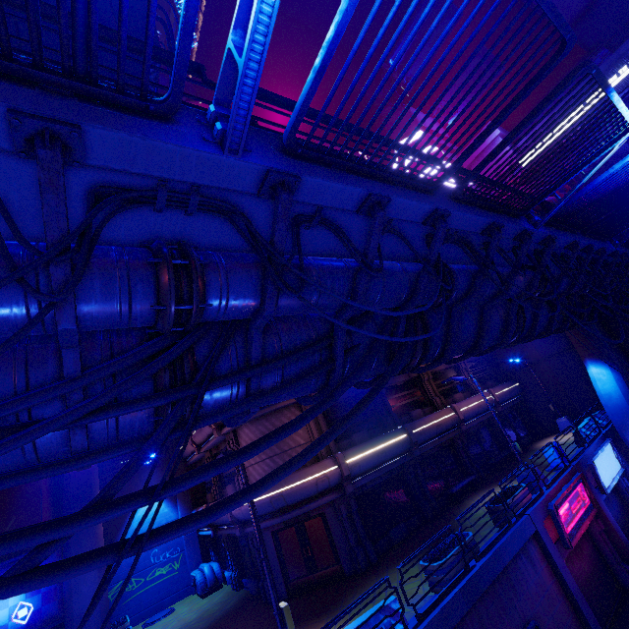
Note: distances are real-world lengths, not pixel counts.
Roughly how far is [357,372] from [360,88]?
54.3 metres

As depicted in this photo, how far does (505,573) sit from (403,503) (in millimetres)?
6861

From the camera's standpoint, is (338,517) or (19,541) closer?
(19,541)

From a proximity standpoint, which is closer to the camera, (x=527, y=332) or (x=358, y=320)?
(x=358, y=320)

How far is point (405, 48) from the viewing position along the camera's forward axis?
9.89 ft

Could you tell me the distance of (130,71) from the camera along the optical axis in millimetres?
7734

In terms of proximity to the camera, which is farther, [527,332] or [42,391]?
[527,332]

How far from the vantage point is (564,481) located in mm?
13984

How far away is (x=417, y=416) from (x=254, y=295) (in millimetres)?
19060

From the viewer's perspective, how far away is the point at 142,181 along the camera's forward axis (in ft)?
9.82

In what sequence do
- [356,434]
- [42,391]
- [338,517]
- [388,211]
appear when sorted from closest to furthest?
1. [42,391]
2. [388,211]
3. [338,517]
4. [356,434]

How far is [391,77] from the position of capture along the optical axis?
37.3 metres

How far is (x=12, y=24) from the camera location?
21.1 ft

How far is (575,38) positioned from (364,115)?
257 cm

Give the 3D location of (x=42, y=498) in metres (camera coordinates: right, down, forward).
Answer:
(-13.55, 9.19, 15.69)

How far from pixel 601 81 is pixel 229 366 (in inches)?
251

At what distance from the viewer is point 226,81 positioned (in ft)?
9.77

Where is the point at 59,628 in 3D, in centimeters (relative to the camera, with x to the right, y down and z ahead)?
(-1404, 1729, 1731)

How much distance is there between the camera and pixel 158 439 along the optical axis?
3.27m

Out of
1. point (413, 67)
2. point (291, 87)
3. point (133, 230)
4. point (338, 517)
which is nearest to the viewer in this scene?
point (133, 230)

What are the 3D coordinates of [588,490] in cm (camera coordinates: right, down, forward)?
(1229, 792, 1412)

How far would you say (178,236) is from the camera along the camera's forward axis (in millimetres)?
3756

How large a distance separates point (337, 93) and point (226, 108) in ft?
183
